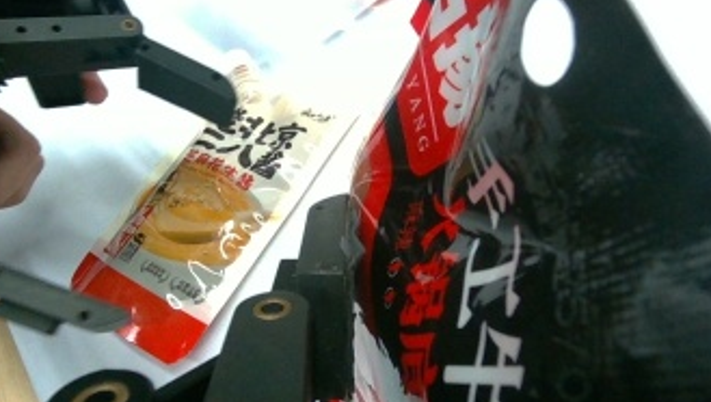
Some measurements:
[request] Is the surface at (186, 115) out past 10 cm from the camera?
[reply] yep
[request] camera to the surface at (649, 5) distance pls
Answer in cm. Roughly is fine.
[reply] ~25 cm
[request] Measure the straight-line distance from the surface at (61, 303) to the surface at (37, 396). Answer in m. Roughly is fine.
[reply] ~0.12 m
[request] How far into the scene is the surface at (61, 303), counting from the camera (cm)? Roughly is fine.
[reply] ~14 cm
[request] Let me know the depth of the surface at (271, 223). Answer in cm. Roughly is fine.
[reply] ~22 cm
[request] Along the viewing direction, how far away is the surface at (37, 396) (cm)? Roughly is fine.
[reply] ~21 cm
